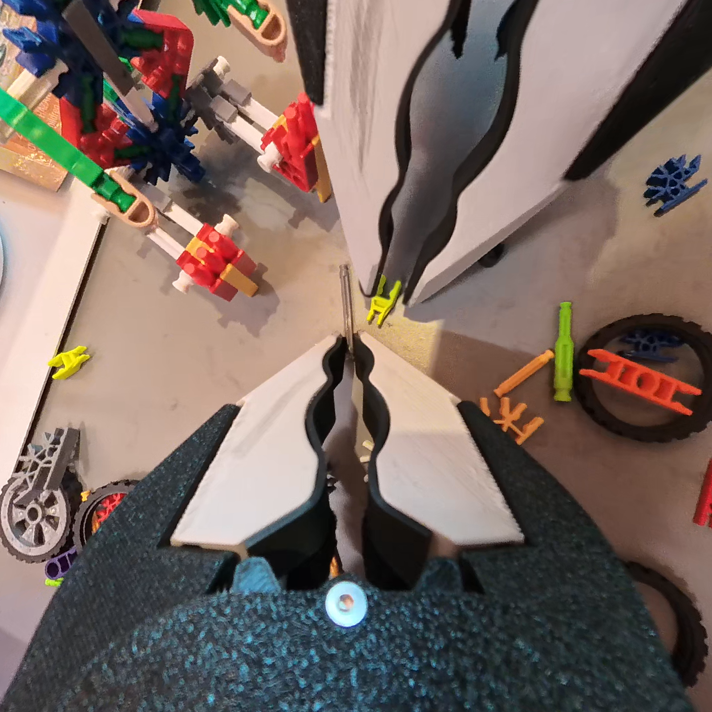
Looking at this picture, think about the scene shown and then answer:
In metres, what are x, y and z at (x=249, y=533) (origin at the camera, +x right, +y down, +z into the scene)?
(-0.019, 0.032, 0.062)

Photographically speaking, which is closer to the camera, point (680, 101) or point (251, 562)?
point (251, 562)

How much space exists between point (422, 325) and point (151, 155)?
5.23 inches

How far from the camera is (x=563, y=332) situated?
13.4 cm

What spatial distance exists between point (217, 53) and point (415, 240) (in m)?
0.138

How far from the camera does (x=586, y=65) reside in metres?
0.075

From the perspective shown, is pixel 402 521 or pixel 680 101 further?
pixel 680 101

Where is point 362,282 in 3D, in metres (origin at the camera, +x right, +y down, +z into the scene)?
(0.002, -0.027, 0.135)

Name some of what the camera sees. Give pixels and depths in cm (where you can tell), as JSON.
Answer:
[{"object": "colourful built model", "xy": [111, 100]}, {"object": "grey wheel", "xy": [35, 511], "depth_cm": 17.0}, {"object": "thin grey rod", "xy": [346, 299], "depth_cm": 15.5}]

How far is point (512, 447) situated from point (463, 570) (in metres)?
0.033

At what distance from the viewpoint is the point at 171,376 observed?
0.552 feet

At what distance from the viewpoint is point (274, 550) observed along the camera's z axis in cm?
6.4

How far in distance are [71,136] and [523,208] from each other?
142 millimetres

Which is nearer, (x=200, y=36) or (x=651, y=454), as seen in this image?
(x=651, y=454)

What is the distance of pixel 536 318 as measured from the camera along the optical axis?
14.2 cm

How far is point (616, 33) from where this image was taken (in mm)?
71

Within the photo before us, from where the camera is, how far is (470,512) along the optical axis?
6.7 centimetres

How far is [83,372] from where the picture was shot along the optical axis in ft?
0.581
